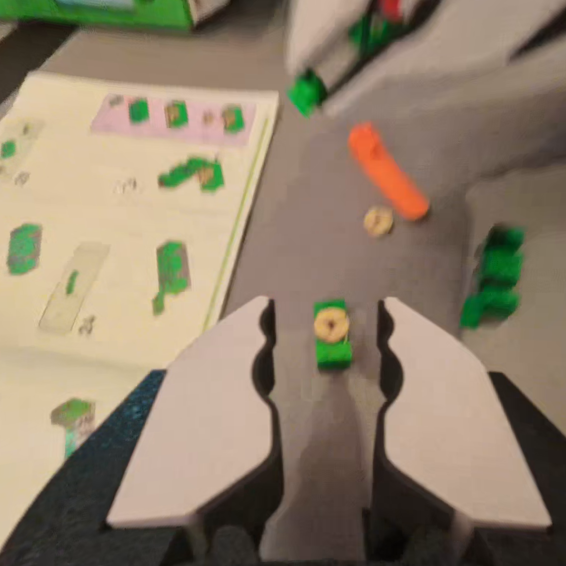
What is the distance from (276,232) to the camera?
8.96 inches

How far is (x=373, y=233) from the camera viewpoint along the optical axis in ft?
0.720

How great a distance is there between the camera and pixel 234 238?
0.224m

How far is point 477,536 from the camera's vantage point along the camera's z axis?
0.176 ft

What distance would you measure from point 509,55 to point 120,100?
0.843 ft

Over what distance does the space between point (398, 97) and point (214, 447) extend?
10.9 centimetres

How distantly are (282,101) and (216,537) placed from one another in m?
0.281

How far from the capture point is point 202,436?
0.247 ft

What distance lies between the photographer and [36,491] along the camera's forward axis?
14.9cm

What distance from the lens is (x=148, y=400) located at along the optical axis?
0.281 feet

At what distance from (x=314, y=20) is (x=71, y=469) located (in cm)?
11.9

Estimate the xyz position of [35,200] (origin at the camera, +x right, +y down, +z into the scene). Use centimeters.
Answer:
(-14.2, -4.6, 25.1)

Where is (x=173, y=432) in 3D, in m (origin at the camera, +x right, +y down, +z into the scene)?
(-0.021, 0.030, 0.077)

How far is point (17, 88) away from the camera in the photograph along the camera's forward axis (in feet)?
1.022

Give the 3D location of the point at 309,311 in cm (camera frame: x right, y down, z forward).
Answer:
(1.5, 1.5, 19.8)

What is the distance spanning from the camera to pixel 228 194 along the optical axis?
0.242 metres

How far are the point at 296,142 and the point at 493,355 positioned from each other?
180 mm
